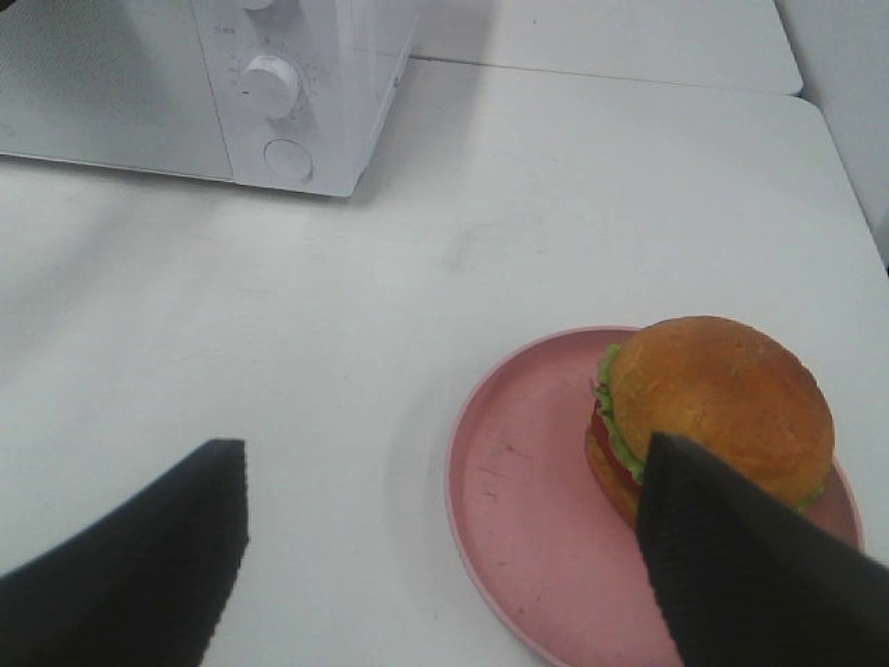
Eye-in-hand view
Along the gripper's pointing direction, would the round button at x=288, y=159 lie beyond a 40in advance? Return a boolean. False
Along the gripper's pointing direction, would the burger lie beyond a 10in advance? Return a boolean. False
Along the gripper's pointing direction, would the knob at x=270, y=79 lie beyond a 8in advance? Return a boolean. True
